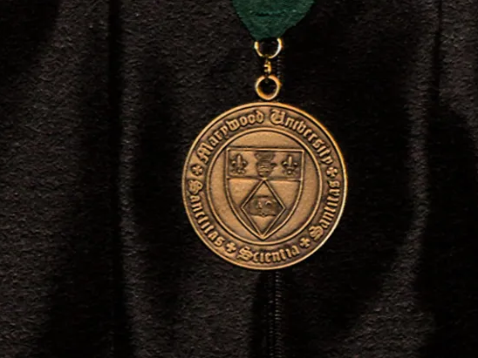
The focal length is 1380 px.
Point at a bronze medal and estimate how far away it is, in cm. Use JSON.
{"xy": [264, 185], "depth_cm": 53.6}
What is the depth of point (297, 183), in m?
0.54
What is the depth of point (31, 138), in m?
0.54
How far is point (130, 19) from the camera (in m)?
0.54
